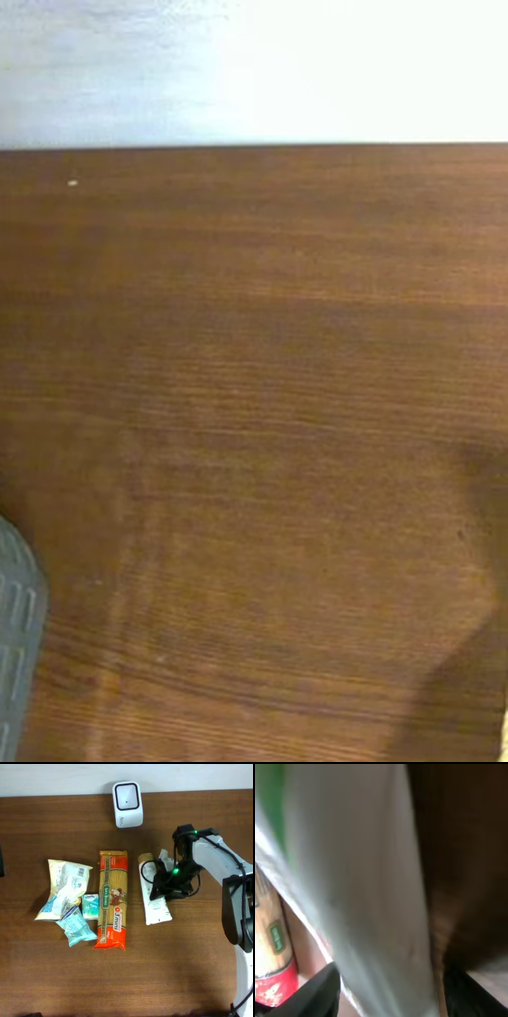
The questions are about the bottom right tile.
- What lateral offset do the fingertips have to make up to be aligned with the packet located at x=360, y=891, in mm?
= left by 11
